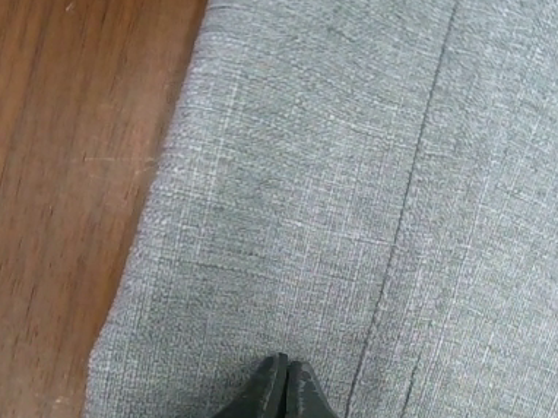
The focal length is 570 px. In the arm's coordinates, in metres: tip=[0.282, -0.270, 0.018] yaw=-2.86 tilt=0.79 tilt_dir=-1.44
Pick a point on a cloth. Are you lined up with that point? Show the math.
Cloth: at (466, 160)
Where the gripper would land if it went straight down: (286, 370)
Offset right in the picture ≈ 0.047 m
Offset up in the picture ≈ 0.056 m
Picture right, in the arm's axes = (cos(yaw), sin(yaw)) = (cos(-2.86), sin(-2.86)) = (-0.961, -0.278)
Picture up, in the arm's axes = (-sin(yaw), cos(yaw)) = (0.278, -0.961)
Move = offset right × picture right + offset up × picture up = 0.047 × (-0.961, -0.278) + 0.056 × (0.278, -0.961) = (-0.030, -0.067) m
Target = tip + move = (0.282, -0.270) + (-0.030, -0.067) = (0.252, -0.337) m
Length of the move = √((-0.030)² + (-0.067)²) = 0.073 m
Lined up (within 0.02 m)? 0.073 ≥ 0.02, so no
